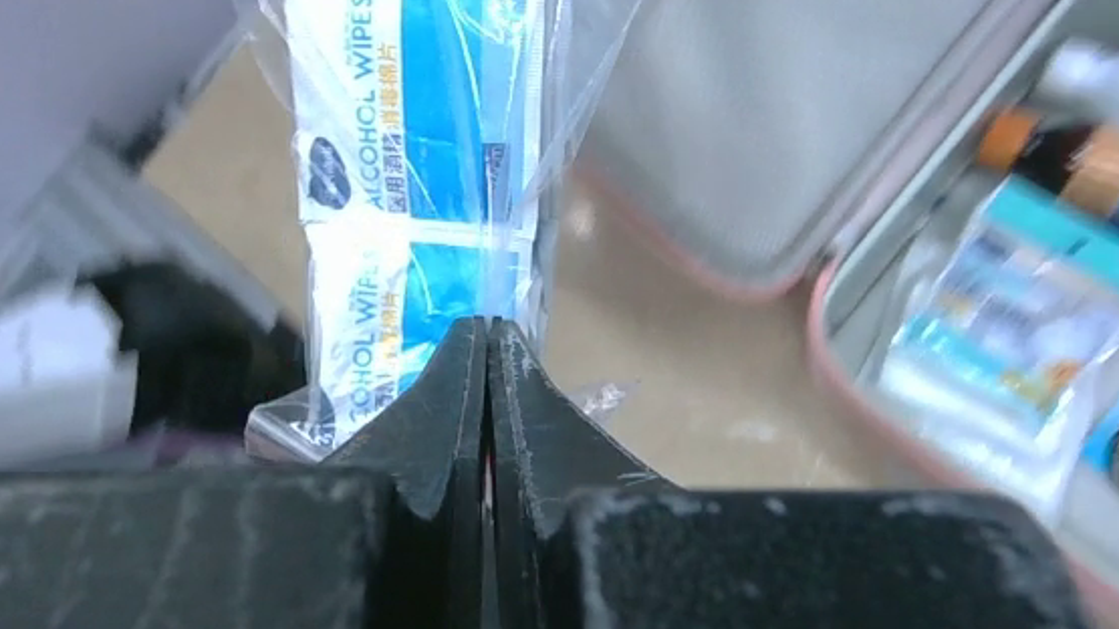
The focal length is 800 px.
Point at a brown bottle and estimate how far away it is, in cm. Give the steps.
Pixel: (1073, 160)
Endpoints: (1051, 189), (1081, 123)
Size in the image = sqrt((1081 - 1051)^2 + (189 - 123)^2) = 72 px
True size ≈ 3.5 cm
Distance from the camera = focal length * true size / size in the image = 800 * 3.5 / 72 = 38.9 cm
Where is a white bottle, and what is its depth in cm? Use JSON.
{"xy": [1081, 79], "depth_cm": 37.7}
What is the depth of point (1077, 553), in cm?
34.3
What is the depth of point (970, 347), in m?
0.362
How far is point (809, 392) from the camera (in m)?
0.412
